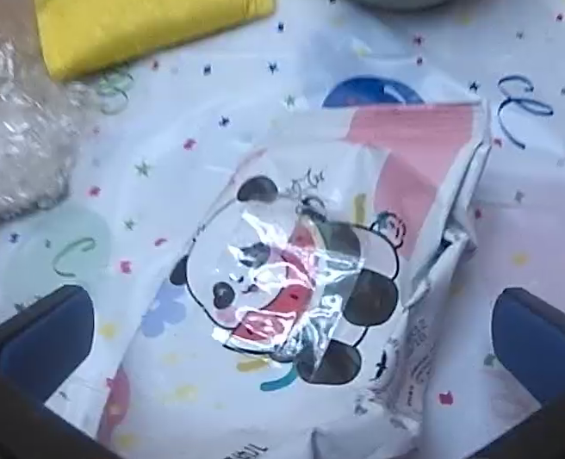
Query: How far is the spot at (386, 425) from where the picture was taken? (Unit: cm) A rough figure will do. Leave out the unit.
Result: 13
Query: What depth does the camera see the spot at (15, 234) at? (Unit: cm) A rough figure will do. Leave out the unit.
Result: 22
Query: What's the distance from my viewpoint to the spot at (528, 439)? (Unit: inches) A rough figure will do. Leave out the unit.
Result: 3
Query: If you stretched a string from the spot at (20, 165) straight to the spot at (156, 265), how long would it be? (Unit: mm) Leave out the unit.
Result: 65
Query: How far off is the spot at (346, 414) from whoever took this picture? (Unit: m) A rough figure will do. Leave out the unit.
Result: 0.13
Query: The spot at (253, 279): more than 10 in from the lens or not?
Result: no
